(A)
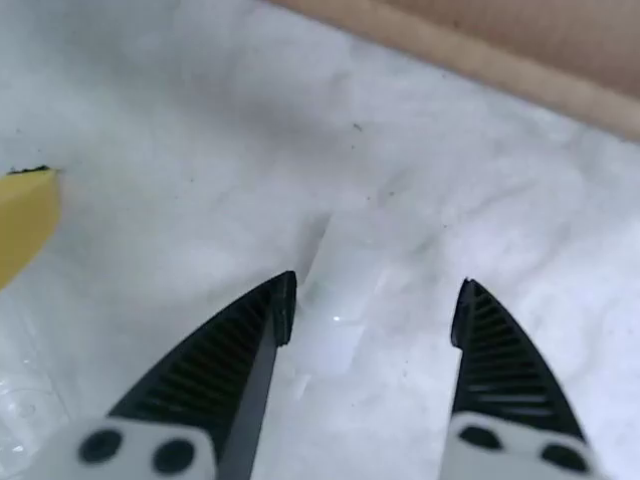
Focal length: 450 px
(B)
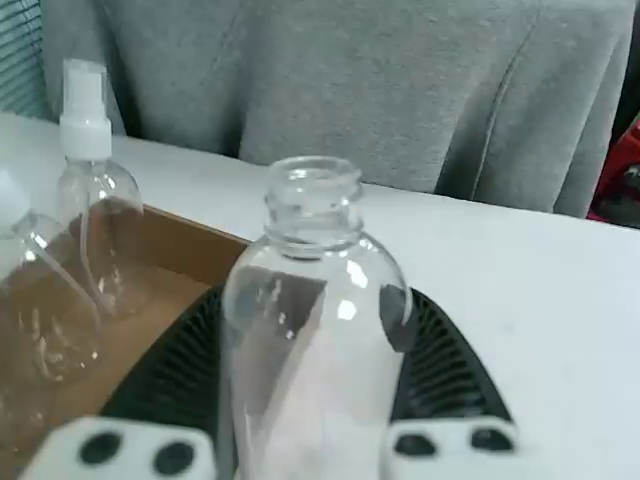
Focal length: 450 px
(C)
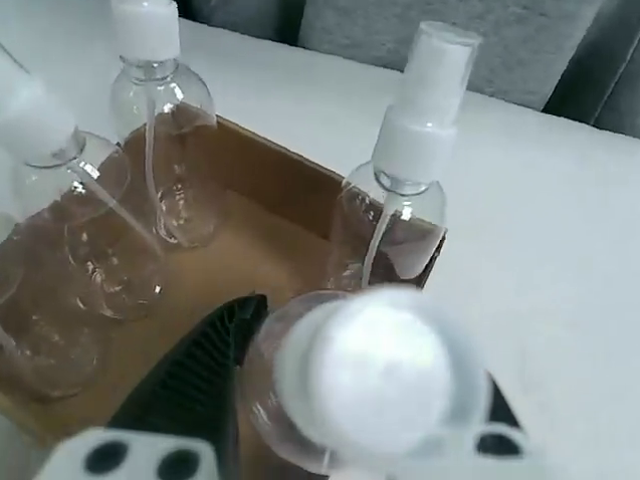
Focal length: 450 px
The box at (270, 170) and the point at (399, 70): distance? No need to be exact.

7 in.

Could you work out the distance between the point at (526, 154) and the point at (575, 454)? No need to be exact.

9 in.

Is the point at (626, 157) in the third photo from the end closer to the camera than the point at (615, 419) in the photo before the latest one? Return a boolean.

True

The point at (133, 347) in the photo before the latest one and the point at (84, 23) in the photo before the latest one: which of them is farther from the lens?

The point at (84, 23) in the photo before the latest one.

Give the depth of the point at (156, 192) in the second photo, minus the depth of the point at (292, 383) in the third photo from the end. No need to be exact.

11 in.

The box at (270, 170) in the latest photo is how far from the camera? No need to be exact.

10 in.

